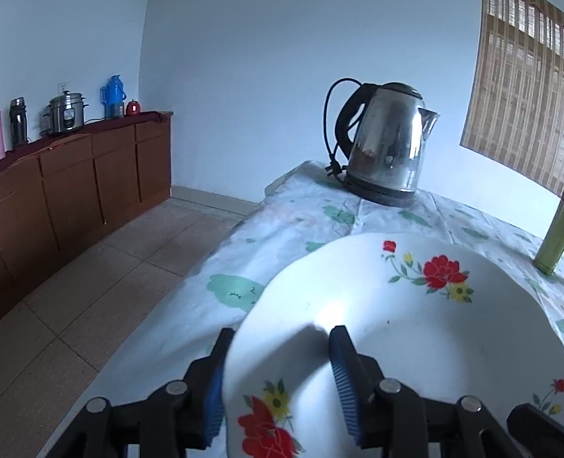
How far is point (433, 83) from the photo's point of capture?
1380 mm

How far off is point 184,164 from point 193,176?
13.4 cm

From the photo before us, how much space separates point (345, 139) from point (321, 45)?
1.36 meters

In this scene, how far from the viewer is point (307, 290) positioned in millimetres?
125

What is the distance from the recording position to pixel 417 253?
14.5cm

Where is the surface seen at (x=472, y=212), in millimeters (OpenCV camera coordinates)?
(498, -58, 607)

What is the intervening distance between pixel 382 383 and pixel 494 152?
2.02m

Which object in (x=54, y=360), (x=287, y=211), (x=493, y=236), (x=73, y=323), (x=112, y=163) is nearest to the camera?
(x=287, y=211)

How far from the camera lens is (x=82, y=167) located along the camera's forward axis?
1.37 metres

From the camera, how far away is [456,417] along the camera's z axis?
0.05m

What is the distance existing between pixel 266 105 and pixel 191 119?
643 millimetres

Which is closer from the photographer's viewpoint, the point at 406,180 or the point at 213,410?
the point at 213,410

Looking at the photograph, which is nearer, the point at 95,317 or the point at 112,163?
the point at 95,317

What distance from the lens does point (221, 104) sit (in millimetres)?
1901

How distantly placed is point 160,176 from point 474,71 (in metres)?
2.47

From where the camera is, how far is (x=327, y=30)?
4.734ft

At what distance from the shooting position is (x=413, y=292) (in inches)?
5.47

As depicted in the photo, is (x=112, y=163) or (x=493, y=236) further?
(x=112, y=163)

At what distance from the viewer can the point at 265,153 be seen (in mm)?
1963

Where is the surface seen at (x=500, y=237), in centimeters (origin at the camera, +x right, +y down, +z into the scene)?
(50.5, 0.2, 49.8)

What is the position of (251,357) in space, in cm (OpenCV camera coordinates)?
(-1.1, 4.7, 9.5)

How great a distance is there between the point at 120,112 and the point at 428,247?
2329 millimetres

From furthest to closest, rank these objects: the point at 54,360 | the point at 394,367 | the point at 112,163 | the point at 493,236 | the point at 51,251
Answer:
the point at 112,163 → the point at 51,251 → the point at 54,360 → the point at 493,236 → the point at 394,367
